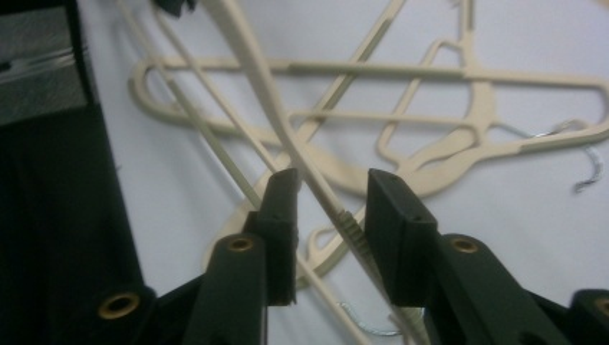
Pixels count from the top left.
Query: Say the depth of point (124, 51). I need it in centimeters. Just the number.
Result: 28.0
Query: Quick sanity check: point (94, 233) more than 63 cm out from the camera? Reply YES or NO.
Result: NO
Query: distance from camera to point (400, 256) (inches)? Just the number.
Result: 3.0
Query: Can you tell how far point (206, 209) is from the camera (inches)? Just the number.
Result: 8.2
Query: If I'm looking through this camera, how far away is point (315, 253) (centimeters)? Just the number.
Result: 19.2
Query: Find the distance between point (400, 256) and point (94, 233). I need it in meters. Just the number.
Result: 0.287
